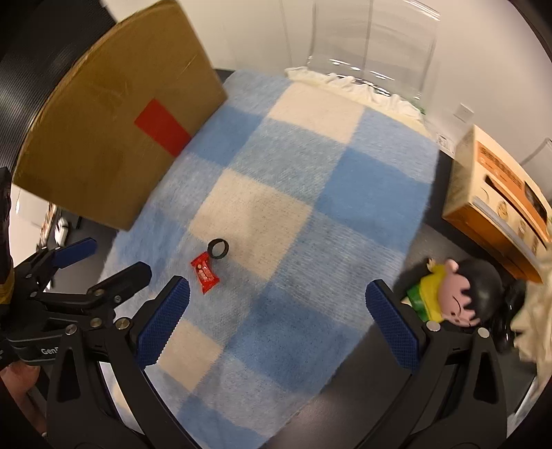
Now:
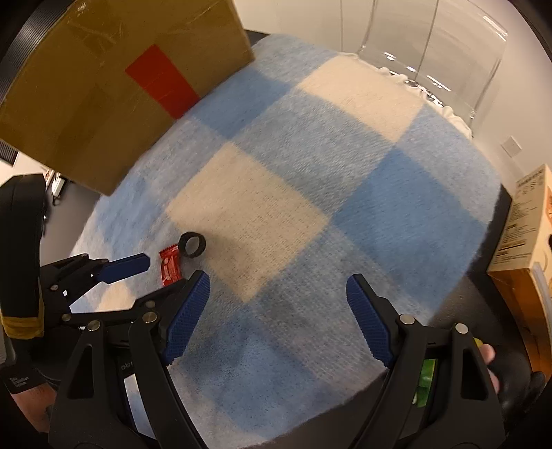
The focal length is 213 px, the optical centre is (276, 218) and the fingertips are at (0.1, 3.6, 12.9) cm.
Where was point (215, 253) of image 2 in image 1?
[237, 251]
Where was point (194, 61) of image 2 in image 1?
[184, 108]
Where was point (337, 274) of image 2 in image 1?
[327, 241]
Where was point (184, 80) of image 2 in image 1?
[179, 125]
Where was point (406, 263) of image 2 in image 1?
[373, 223]
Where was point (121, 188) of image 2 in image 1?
[139, 221]
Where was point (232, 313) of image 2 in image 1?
[260, 291]
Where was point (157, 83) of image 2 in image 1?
[159, 130]
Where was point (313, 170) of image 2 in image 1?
[293, 176]
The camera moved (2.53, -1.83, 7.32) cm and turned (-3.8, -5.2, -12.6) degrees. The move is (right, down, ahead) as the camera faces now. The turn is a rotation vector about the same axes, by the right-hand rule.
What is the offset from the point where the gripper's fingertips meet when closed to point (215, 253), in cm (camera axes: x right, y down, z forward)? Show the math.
Match in image 1: (237, 251)
Lens distortion: small
Corrected for the turn = (237, 251) rotated by (3.8, 5.2, 12.6) degrees = (252, 229)
Disparity in x = 252 - 215 = 37 px
Pixels from centre = 252 - 276 = -24 px
Depth = (focal length * move right - pixels from centre * move ahead) / disparity = (213 * 2.53 - (-24) * 7.32) / 37 = (538.89 - (-175.68)) / 37 = 714.57 / 37 = 19.3 cm
Right of the camera ~ -5.7 cm
Down from the camera ~ 3.3 cm
Offset = (right, down, depth) - fingertips = (-5.7, 3.3, 19.3) - (0.1, 3.6, 12.9) = (-5.8, -0.3, 6.4) cm
Between the fingers? no
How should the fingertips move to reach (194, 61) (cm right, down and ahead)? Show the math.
Match in image 1: (184, 108)
Lens distortion: too large to triangulate
Estimated depth ~ 18.5 cm
Right of the camera ~ -9.6 cm
Down from the camera ~ -18.3 cm
Offset = (right, down, depth) - fingertips = (-9.6, -18.3, 18.5) - (0.1, 3.6, 12.9) = (-9.7, -21.9, 5.6) cm
Between the fingers? no
